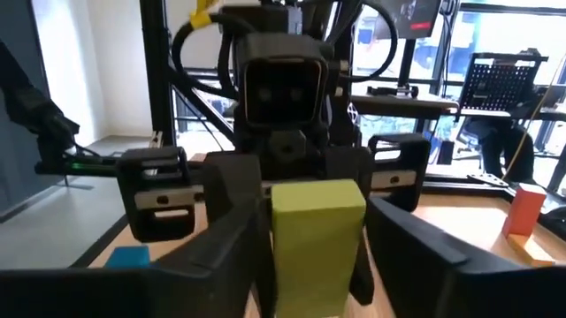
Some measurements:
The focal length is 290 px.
Input: In a depth map where nearer surfaces are rendered brighter, which of the red block near <519, 223> or the green block near <319, 207> would appear brighter?
[A] the red block
[B] the green block
Output: [B] the green block
Input: Would the left-right distance between the green block near <319, 207> and the red block near <519, 223> start shrinking if the green block near <319, 207> rolled toward the left of the picture?
[A] no
[B] yes
Output: [A] no
Input: For an observer way out past the blue block near <130, 256> and the green block near <319, 207>, facing the camera, which would be the foreground object, the blue block near <130, 256> or the green block near <319, 207>?
[A] the green block
[B] the blue block
Output: [B] the blue block
Input: From this camera angle, which side of the green block near <319, 207> should you avoid searching to find the blue block near <130, 256>: right or left?
[A] right
[B] left
Output: [A] right
Input: Which direction should a lid resting on the blue block near <130, 256> be shifted in the image to cover the red block near <519, 223> instead, right or left?
[A] left
[B] right
Output: [B] right
